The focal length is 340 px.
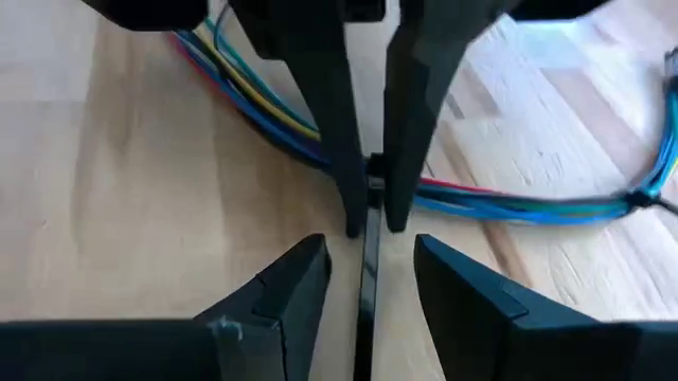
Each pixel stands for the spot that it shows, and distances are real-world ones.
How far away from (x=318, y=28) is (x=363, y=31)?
9.7cm

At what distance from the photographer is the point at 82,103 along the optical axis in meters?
0.118

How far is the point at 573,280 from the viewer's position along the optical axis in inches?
4.70

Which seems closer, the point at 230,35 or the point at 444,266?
the point at 444,266

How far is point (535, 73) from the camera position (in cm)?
18.3

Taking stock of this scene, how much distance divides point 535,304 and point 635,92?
20.2 cm

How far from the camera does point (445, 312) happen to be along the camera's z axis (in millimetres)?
81

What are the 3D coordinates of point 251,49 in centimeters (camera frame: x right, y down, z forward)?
(-3.9, -6.2, 14.9)

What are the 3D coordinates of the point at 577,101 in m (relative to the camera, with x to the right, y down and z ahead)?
(0.125, -0.048, 0.178)

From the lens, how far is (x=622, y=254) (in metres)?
0.130

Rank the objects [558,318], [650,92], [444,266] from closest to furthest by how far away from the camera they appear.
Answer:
[558,318] < [444,266] < [650,92]

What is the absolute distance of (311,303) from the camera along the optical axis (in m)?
0.081

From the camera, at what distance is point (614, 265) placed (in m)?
0.127

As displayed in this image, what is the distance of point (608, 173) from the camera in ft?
0.502

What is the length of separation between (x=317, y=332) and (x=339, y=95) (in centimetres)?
6.5

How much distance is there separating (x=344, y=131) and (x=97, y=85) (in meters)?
0.095
